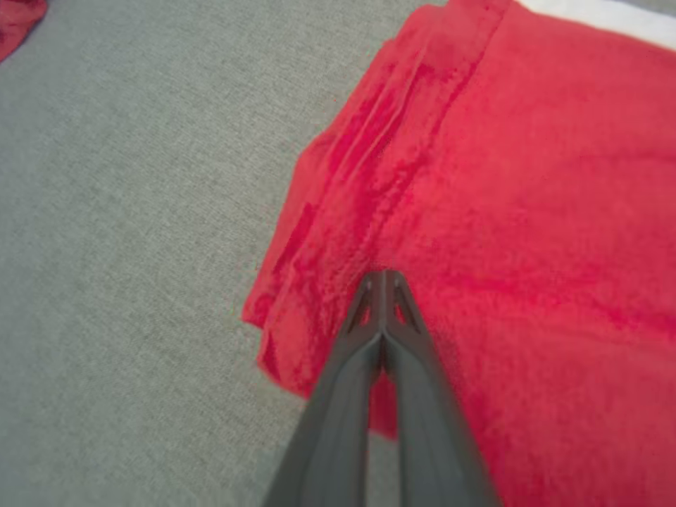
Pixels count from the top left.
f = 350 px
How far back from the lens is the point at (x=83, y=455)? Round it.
Approximately 15 cm
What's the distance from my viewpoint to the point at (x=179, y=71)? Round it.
Approximately 18 cm
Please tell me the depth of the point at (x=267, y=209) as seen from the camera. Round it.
Approximately 15 cm
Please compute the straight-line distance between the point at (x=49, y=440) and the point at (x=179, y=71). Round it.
Approximately 18 cm
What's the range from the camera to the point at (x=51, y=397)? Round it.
Approximately 15 cm
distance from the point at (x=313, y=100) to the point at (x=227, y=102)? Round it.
Approximately 4 cm
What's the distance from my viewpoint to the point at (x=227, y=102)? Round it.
Approximately 17 cm
